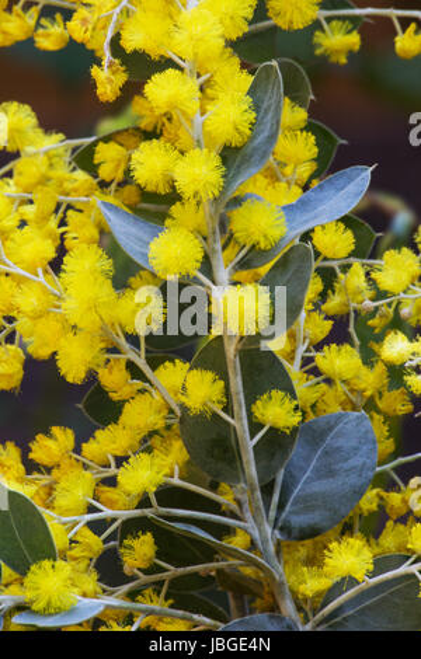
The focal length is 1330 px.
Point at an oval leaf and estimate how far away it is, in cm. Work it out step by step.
Position in the image: (260, 132)
Edge pixels: (222, 208), (277, 66)
Span in pixels = sqrt((277 - 222)^2 + (208 - 66)^2) = 152 px
Real span: about 2.5 cm
Distance from the camera = focal length * real span / span in pixels = 1330 * 2.5 / 152 = 21.9 cm
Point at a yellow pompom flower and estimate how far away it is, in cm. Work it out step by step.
Position in the image: (198, 37)
Edge pixels: (192, 7), (204, 72)
Span in pixels = sqrt((204 - 192)^2 + (72 - 7)^2) = 66 px
Real span: about 1.0 cm
Distance from the camera = focal length * real span / span in pixels = 1330 * 1.0 / 66 = 20.2 cm
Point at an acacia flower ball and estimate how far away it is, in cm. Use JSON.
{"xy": [257, 225], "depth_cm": 21.0}
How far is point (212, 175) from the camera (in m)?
0.208
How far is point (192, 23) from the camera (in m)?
0.207
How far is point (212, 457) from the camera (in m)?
0.223
